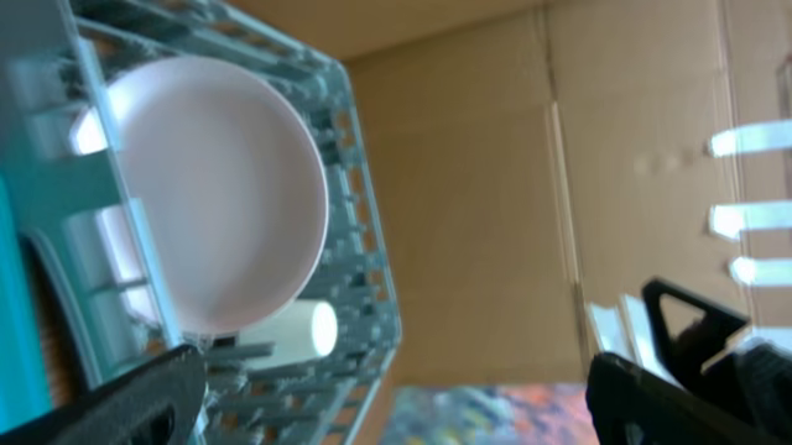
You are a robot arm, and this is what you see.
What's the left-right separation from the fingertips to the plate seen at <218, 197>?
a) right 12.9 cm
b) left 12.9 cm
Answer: b
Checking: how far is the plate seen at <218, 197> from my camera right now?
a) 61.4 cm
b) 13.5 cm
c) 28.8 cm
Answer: c
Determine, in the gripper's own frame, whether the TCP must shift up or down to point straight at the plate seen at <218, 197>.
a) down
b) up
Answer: a
